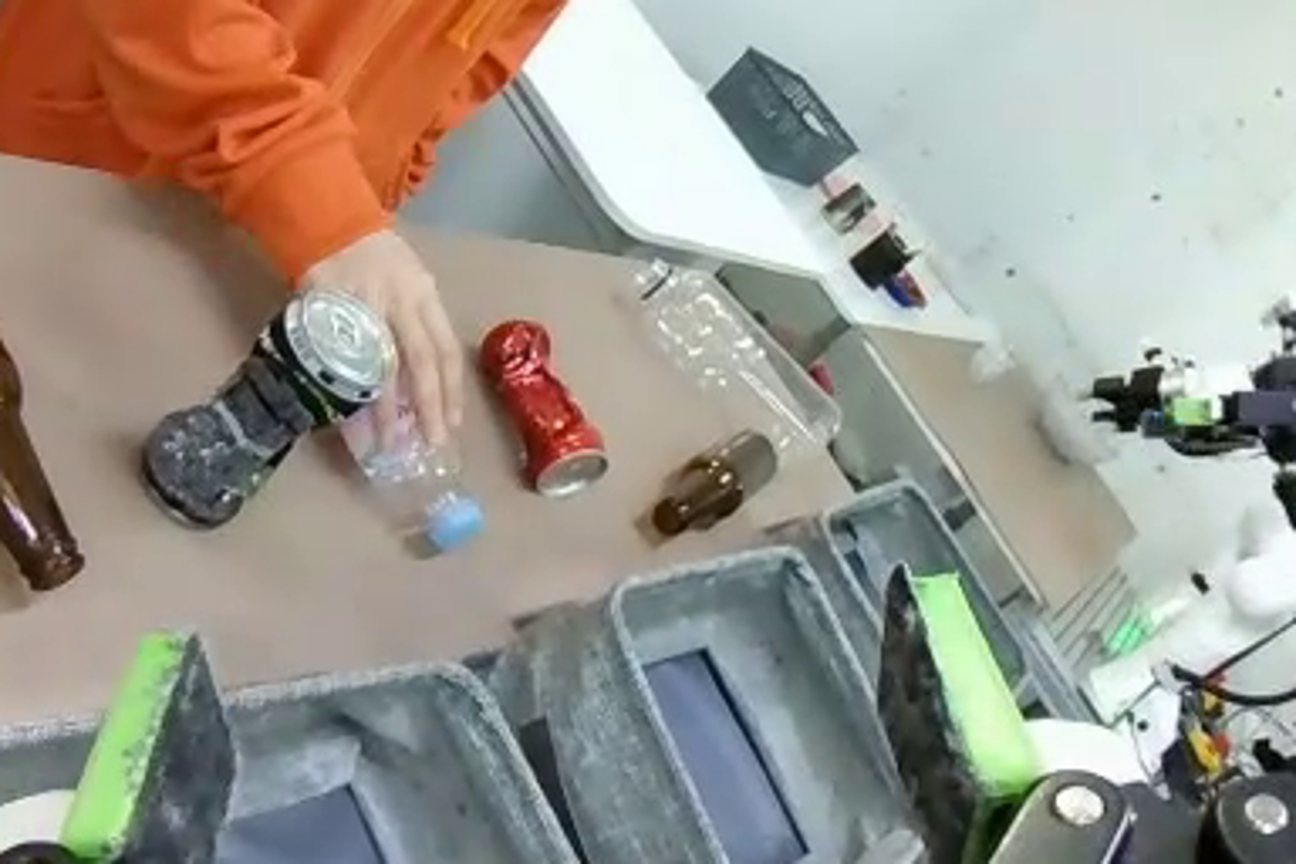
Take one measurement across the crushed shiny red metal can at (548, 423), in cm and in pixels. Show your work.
Actual size ~ 12.6 cm
Edge pixels: (507, 321), (574, 486)
Size in the image = sqrt((574 - 507)**2 + (486 - 321)**2) = 178 px
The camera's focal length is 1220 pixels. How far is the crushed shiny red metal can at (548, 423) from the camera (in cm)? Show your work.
Depth = focal length * actual size / size in the image = 1220 * 12.6 / 178 = 86.4 cm
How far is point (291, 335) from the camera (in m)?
0.516
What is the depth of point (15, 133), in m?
0.780
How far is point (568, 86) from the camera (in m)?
1.459
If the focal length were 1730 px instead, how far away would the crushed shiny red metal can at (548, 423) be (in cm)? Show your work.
Depth = focal length * actual size / size in the image = 1730 * 12.6 / 178 = 122.5 cm
